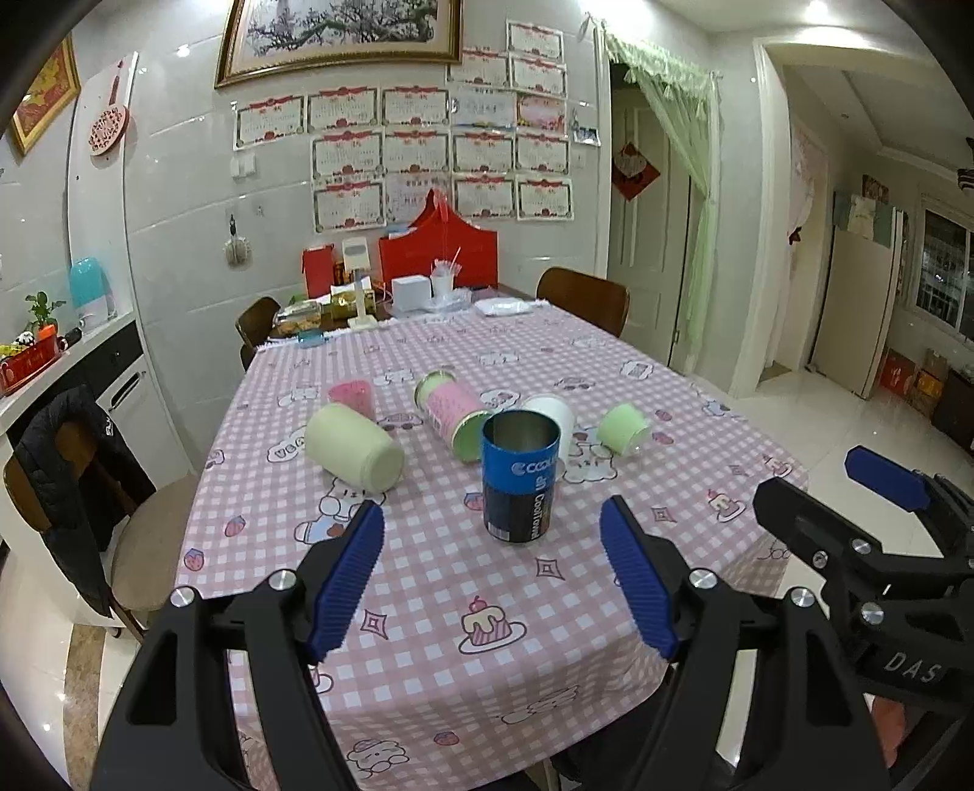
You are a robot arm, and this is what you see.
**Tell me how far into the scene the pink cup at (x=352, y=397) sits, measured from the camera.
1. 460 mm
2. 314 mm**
1. 460 mm

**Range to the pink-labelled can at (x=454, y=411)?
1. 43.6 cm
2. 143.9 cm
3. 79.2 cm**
1. 43.6 cm

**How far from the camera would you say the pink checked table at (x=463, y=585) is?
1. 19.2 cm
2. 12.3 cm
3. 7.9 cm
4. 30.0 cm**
4. 30.0 cm

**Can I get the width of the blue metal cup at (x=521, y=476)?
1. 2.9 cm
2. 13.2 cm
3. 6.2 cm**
3. 6.2 cm

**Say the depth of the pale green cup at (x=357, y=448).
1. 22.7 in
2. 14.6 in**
2. 14.6 in

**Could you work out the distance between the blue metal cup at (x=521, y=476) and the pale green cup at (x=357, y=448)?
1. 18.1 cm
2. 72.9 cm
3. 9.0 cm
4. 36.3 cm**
1. 18.1 cm

